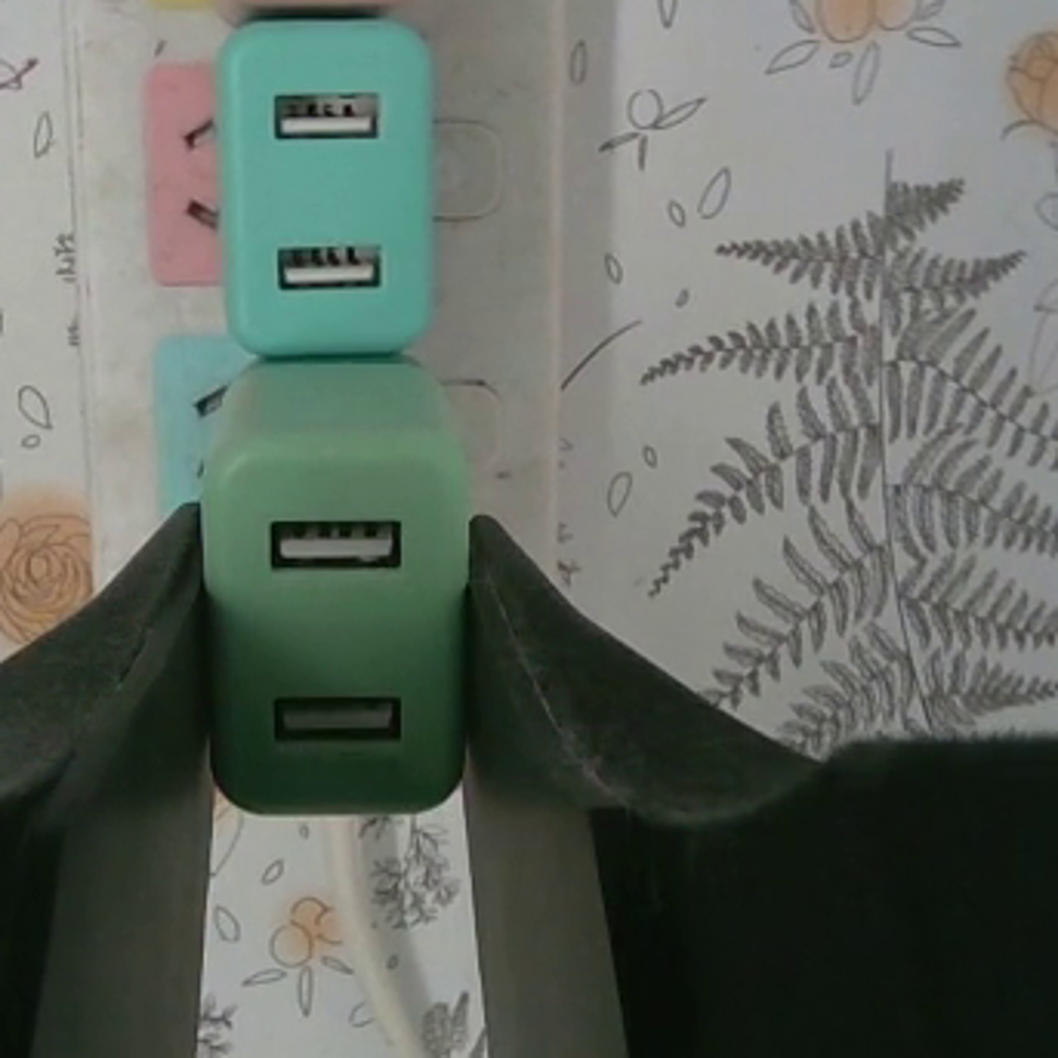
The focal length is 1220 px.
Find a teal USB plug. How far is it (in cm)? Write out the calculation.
Pixel: (322, 100)
Edges: (325, 20), (325, 353)
Span in pixels = 353 - 20 = 333 px
True span: about 3.9 cm
Distance = focal length * true span / span in pixels = 1220 * 3.9 / 333 = 14.3 cm
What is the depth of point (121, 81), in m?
0.185
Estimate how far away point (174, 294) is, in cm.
19.1
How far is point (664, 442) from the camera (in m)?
0.236
